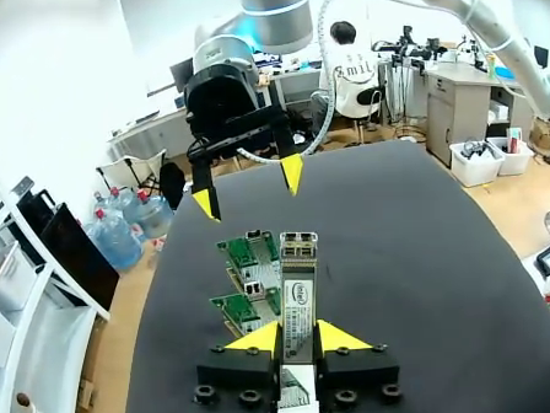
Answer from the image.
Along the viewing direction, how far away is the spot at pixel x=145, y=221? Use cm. 154.2 cm
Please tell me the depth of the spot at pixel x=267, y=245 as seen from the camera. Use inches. 11.1 in
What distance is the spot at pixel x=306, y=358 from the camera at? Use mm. 102 mm
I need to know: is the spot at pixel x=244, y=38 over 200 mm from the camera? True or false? true
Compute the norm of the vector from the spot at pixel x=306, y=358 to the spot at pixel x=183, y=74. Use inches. 113.3 in
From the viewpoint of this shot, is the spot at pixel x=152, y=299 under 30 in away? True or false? true
